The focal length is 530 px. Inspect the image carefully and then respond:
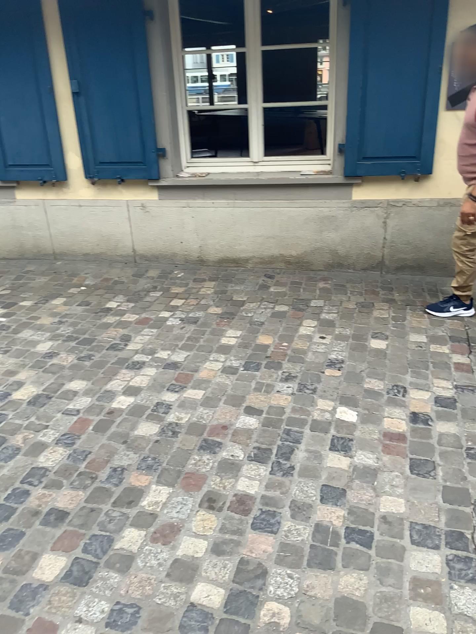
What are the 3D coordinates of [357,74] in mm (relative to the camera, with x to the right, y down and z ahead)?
(763, -1500, 3357)

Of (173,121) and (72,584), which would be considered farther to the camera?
(173,121)

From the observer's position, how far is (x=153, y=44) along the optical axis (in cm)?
365

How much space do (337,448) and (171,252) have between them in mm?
2458

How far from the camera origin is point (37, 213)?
4.25 m

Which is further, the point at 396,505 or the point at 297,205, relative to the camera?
the point at 297,205

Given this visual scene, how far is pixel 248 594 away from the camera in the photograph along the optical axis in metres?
1.54

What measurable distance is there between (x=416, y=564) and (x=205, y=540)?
0.66 m

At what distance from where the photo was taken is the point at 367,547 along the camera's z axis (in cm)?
168

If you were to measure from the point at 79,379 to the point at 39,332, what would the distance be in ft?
2.26

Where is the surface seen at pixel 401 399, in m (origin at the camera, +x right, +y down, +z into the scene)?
(0.75, 0.41, 2.42)

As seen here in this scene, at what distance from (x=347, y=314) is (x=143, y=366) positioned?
1282 mm

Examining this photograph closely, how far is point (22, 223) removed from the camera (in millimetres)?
4328

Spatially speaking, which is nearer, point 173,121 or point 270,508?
point 270,508

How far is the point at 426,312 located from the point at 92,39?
112 inches

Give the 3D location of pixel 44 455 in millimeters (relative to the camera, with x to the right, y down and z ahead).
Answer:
(-780, 592, 2143)

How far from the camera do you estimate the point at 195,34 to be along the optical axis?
360 centimetres

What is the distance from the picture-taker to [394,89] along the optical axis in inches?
132

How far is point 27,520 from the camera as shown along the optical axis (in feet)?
6.03

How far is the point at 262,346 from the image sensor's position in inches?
114

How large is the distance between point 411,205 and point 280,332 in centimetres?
140

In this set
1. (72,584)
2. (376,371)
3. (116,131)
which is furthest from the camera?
(116,131)

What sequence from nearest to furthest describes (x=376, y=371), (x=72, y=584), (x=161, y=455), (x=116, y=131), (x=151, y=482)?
(x=72, y=584), (x=151, y=482), (x=161, y=455), (x=376, y=371), (x=116, y=131)
